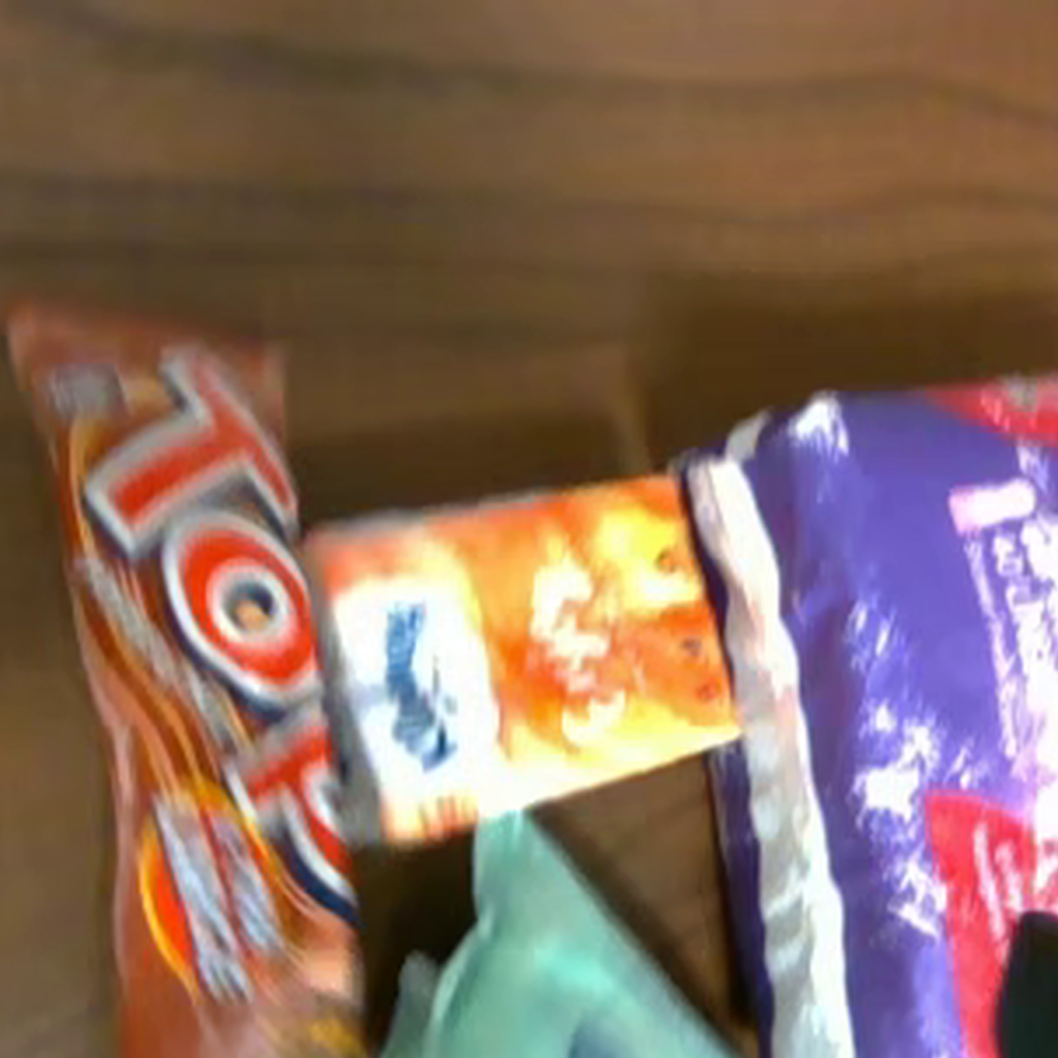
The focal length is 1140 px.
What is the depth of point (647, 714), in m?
0.198
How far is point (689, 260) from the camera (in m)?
0.245
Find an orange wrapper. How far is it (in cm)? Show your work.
Location: (518, 630)
Edges: (499, 504), (545, 797)
Span in the image = sqrt((545 - 499)^2 + (797 - 504)^2) = 297 px
True span: about 5.0 cm
Depth = focal length * true span / span in the image = 1140 * 5.0 / 297 = 19.2 cm
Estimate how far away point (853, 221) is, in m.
0.262
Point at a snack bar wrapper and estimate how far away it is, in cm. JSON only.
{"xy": [1007, 563], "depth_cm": 19.3}
